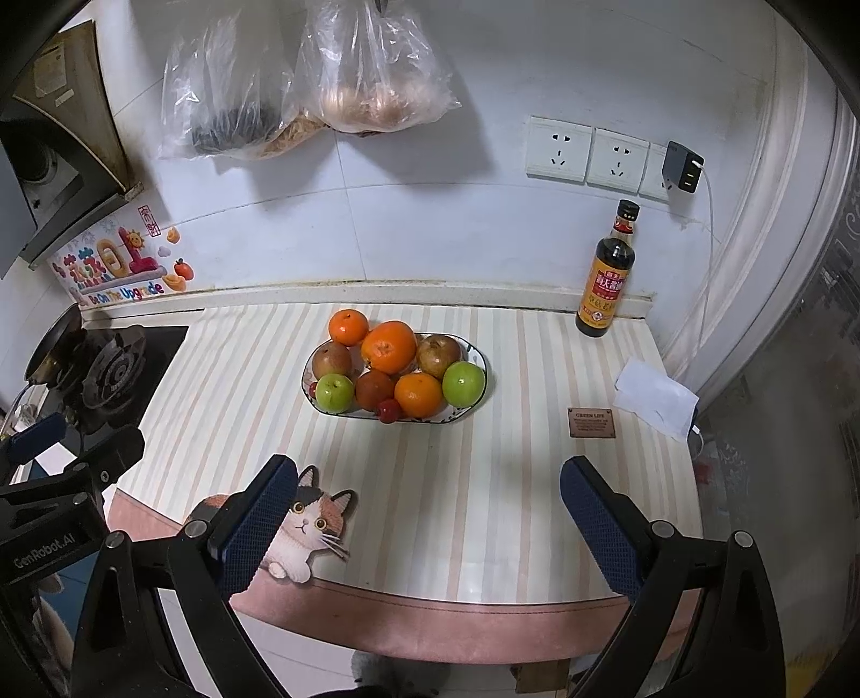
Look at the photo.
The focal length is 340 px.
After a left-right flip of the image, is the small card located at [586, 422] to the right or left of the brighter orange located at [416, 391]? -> left
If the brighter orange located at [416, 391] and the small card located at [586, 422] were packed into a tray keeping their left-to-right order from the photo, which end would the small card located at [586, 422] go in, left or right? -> right
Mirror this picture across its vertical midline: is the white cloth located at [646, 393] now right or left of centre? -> left
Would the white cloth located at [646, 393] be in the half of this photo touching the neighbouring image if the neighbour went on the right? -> yes
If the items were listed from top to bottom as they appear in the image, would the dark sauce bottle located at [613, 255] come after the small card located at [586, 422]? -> no
